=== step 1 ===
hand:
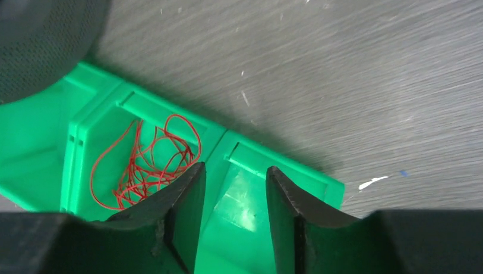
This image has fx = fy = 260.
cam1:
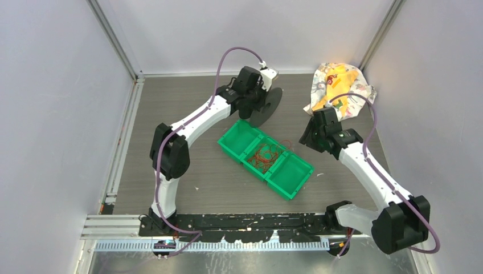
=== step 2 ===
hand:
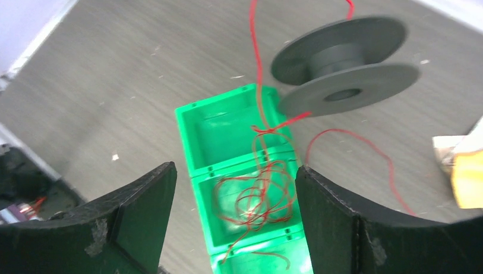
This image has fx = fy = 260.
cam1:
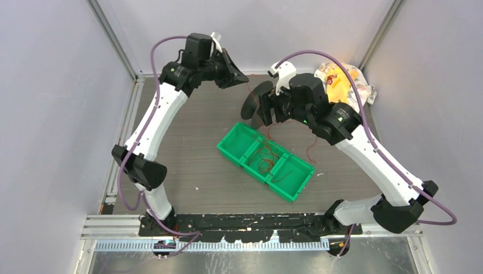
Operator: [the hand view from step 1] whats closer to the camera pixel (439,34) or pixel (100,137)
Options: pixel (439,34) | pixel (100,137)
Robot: pixel (439,34)
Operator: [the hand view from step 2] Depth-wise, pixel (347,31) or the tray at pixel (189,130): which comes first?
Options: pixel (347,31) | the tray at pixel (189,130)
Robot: pixel (347,31)
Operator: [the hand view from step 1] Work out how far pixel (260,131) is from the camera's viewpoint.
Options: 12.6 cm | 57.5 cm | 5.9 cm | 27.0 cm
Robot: 27.0 cm
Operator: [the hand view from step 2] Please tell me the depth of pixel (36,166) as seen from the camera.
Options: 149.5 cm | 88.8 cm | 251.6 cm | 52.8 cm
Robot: 52.8 cm
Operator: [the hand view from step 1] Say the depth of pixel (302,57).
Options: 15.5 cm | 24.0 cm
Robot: 24.0 cm
